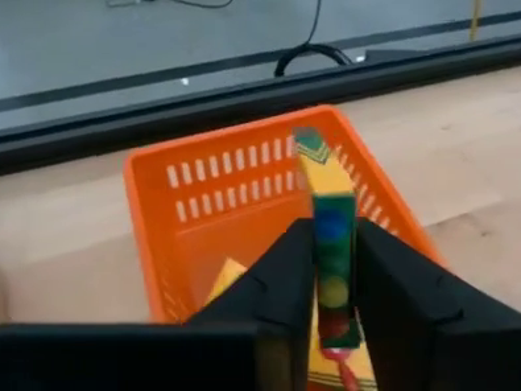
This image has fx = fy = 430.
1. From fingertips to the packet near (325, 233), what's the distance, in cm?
1.7cm.
